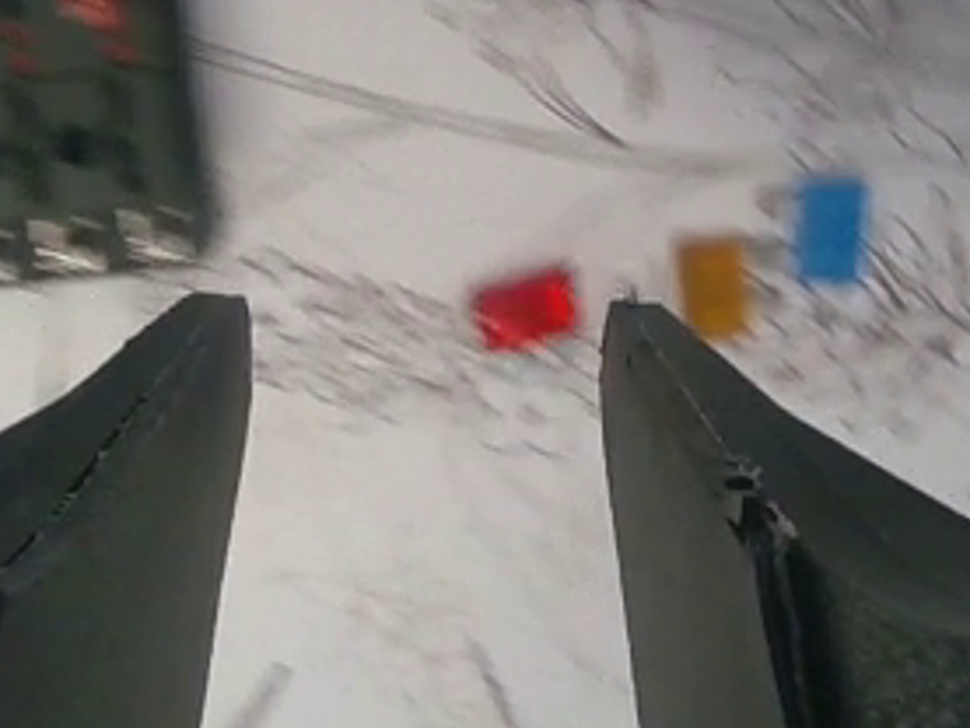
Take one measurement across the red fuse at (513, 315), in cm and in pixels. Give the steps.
True span ≈ 1.9 cm
Edges: (477, 327), (577, 295)
Apparent span = √((577 - 477)² + (327 - 295)²) = 105 px
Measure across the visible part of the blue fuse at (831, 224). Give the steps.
True span ≈ 1.9 cm
Edges: (831, 176), (831, 281)
Apparent span = 281 - 176 = 105 px
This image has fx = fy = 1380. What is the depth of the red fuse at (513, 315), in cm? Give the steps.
Distance = focal length × true span / apparent span = 1380 × 1.9 / 105 = 25.0 cm
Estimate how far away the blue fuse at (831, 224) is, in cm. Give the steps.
Distance = focal length × true span / apparent span = 1380 × 1.9 / 105 = 25.0 cm
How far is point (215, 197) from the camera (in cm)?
23.9
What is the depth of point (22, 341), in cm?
24.5
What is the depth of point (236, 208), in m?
0.241
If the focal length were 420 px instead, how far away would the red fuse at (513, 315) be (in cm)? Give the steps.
Distance = focal length × true span / apparent span = 420 × 1.9 / 105 = 7.6 cm
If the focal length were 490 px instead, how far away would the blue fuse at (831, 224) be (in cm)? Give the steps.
Distance = focal length × true span / apparent span = 490 × 1.9 / 105 = 8.9 cm
